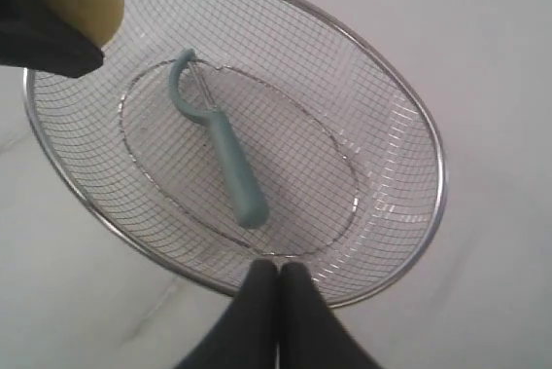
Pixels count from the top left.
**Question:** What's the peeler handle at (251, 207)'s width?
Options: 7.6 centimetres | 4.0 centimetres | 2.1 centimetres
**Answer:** 2.1 centimetres

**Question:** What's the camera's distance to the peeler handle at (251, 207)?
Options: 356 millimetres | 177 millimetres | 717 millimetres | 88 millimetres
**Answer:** 356 millimetres

